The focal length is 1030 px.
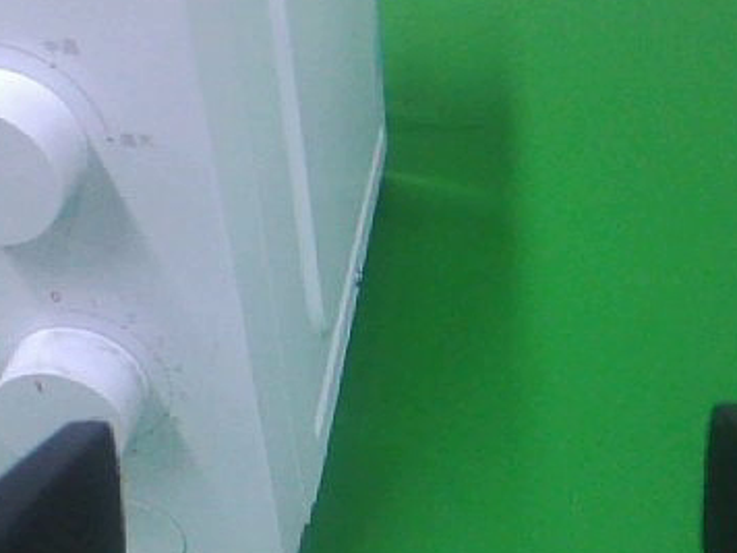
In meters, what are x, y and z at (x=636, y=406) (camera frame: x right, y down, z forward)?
(0.107, 0.052, 0.416)

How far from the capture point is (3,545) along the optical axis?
0.289 ft

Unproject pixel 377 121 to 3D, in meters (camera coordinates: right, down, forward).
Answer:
(0.005, -0.080, 0.530)

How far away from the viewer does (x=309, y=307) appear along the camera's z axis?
0.355 meters

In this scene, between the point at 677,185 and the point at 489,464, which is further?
the point at 677,185

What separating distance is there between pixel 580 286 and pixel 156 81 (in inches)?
11.31

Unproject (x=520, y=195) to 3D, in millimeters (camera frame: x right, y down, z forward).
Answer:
(79, -42, 532)

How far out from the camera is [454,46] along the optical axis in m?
0.672

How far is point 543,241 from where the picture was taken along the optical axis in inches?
19.74

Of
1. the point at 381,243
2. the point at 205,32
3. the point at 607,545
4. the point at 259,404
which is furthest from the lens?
the point at 381,243

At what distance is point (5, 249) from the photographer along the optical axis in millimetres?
261

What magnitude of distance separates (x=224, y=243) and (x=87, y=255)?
0.114ft

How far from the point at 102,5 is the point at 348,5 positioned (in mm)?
215

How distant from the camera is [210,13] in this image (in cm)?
23.3

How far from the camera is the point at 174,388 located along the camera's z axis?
28.3 cm

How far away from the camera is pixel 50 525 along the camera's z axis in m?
0.097

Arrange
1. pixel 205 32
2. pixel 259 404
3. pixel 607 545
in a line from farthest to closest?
1. pixel 607 545
2. pixel 259 404
3. pixel 205 32

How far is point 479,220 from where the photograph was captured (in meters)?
0.517

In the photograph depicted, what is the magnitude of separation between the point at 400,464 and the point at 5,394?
17.2 cm

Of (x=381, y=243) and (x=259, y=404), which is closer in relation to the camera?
(x=259, y=404)

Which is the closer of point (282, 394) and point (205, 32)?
point (205, 32)

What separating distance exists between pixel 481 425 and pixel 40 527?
328 mm

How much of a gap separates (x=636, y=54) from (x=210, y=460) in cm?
45.6
